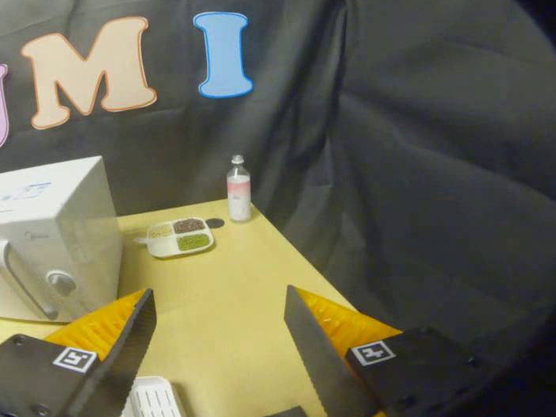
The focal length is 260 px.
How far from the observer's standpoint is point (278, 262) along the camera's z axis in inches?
20.90

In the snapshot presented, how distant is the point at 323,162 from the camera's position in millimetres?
908

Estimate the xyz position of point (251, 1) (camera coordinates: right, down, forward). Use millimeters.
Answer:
(-22, -694, 518)

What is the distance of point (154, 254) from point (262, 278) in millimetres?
247

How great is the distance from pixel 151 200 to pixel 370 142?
71.3 centimetres

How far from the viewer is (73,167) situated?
0.36 metres

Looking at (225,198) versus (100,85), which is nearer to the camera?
(100,85)

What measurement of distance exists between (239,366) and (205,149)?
2.057 feet

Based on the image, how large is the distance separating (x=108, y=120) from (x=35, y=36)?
1.311 ft

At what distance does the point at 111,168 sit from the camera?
583 millimetres

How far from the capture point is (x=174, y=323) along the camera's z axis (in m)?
0.36

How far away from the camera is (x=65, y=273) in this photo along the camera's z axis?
0.790 feet

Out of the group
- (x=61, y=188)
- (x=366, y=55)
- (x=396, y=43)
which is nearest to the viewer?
(x=61, y=188)

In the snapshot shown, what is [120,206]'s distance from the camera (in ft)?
2.14

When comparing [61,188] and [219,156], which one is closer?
[61,188]

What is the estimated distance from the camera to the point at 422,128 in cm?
59.7

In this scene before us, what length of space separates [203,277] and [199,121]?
469mm

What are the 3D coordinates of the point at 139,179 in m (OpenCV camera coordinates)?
(-0.386, -0.090, 0.642)

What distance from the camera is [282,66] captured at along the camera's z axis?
2.171 feet

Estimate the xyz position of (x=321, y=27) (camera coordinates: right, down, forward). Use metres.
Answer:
(0.201, -0.673, 0.649)

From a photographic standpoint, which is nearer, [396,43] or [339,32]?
[396,43]

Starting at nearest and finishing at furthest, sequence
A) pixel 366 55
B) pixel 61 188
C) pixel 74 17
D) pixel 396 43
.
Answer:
pixel 61 188 < pixel 74 17 < pixel 396 43 < pixel 366 55

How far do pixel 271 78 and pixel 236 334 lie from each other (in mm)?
730
